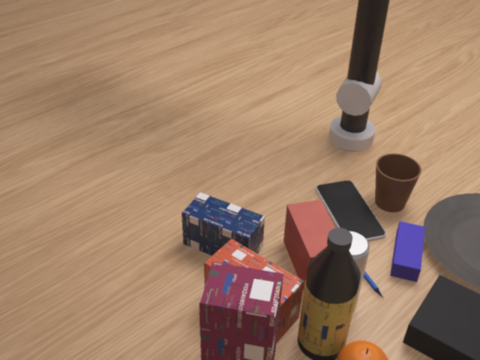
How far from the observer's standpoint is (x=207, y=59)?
149.6 cm

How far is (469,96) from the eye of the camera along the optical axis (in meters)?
1.385

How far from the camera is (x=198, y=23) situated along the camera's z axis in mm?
1660

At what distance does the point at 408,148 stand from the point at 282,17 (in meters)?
0.674

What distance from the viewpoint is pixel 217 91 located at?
137.5cm

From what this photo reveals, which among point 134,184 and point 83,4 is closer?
point 134,184

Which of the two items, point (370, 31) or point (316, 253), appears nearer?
point (316, 253)

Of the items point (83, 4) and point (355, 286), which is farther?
point (83, 4)

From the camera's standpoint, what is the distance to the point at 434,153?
1.207 m

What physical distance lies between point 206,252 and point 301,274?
0.532ft

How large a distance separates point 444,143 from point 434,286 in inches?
17.76

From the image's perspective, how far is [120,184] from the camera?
110.8 cm

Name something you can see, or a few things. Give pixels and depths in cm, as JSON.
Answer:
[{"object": "cup", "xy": [394, 189], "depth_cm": 102.0}]

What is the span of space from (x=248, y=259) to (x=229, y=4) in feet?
3.666

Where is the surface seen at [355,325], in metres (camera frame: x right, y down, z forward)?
(0.170, 0.216, 0.869)

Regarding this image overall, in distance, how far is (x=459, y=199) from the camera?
107.1cm

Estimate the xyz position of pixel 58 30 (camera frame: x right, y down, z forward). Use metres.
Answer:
(-0.496, -0.410, 1.607)

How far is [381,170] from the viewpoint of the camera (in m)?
1.068
